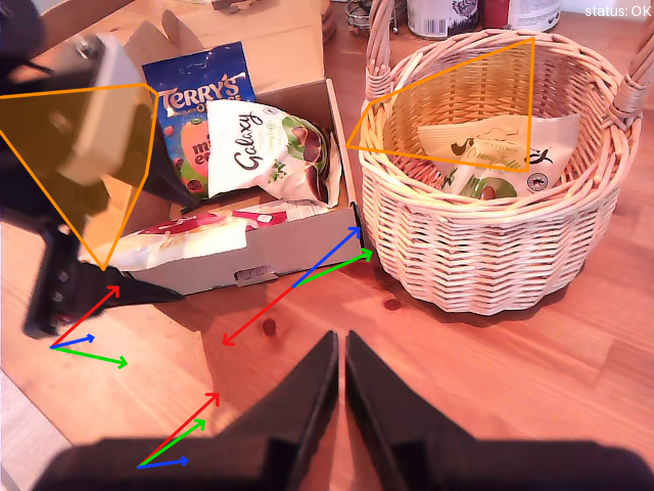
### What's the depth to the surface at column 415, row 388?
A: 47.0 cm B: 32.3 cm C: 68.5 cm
B

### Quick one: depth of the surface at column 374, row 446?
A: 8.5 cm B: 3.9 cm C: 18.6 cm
A

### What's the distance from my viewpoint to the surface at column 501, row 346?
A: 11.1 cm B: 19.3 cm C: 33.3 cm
C

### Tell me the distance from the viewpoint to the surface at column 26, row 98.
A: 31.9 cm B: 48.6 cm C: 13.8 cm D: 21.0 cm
D

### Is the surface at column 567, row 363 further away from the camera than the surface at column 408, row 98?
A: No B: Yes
A

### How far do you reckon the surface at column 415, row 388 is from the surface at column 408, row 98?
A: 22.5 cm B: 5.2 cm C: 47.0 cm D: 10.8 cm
A

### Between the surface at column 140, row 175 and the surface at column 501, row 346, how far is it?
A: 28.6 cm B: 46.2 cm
A

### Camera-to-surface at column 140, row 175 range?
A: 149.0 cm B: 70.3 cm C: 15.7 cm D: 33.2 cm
D

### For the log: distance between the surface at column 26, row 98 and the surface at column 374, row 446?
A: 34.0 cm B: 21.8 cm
B

